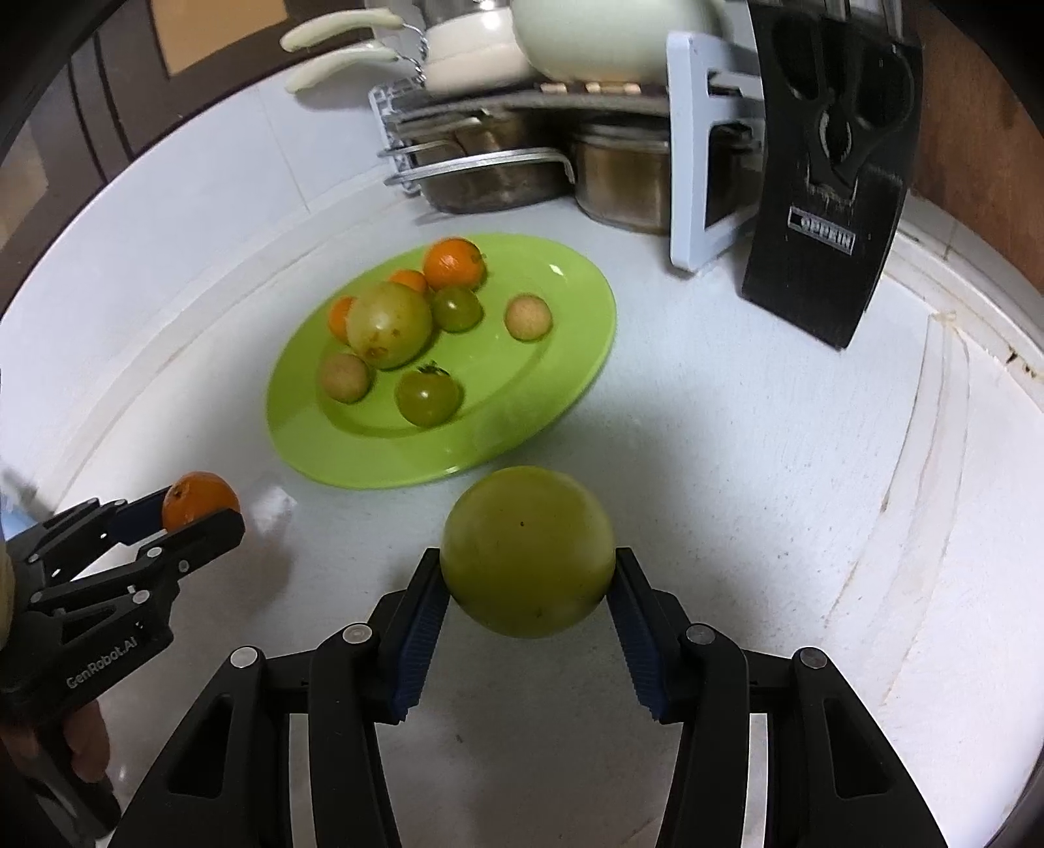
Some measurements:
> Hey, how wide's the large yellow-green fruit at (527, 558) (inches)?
Somewhere near 1.8 in.
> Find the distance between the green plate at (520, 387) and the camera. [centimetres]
Roughly 19.2 cm from the viewpoint.
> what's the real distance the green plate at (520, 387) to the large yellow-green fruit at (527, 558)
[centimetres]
About 11.4 cm apart.
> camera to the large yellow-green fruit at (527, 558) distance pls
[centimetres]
I'd estimate 9.2 cm.
